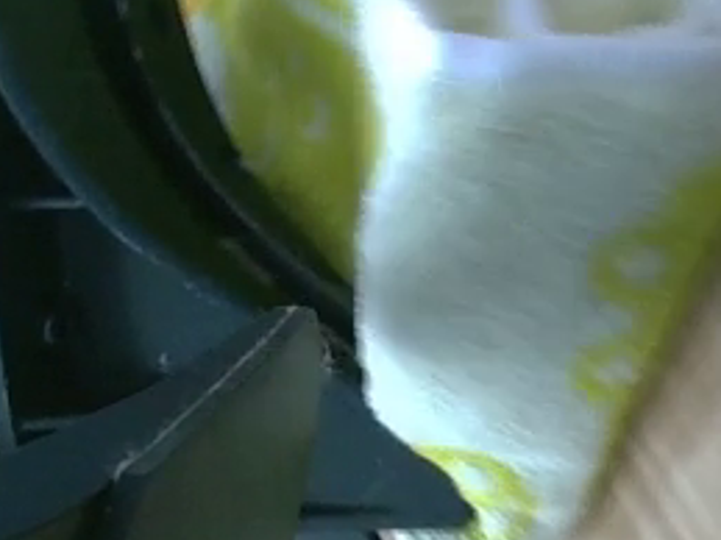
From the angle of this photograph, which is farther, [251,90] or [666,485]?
[251,90]

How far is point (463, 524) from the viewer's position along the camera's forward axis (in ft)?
0.62

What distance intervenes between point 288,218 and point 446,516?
0.07 metres

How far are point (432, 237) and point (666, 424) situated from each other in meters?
0.06

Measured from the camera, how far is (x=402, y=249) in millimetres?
147

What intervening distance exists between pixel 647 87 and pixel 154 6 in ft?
0.42

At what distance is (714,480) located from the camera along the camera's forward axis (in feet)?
0.54

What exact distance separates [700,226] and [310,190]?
0.338ft

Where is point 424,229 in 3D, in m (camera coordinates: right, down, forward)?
(0.009, -0.005, 0.142)

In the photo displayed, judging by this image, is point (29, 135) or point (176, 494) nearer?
point (176, 494)

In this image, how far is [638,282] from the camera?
5.74 inches

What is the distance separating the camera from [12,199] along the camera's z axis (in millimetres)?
198

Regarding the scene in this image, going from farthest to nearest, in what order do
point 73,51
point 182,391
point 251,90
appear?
1. point 251,90
2. point 73,51
3. point 182,391

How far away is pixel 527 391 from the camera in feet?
0.53

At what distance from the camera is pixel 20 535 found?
8.0cm

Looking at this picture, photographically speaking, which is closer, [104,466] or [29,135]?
[104,466]

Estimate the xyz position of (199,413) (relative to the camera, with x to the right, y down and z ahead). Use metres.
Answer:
(-0.015, 0.014, 0.111)

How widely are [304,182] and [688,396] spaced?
3.79 inches

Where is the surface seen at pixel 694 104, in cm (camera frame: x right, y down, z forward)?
(3.8, -1.9, 12.1)

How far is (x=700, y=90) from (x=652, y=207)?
19 millimetres

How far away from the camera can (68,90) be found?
195 mm

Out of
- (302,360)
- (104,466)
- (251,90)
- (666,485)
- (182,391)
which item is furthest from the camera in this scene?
(251,90)

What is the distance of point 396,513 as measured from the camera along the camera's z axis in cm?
19.3
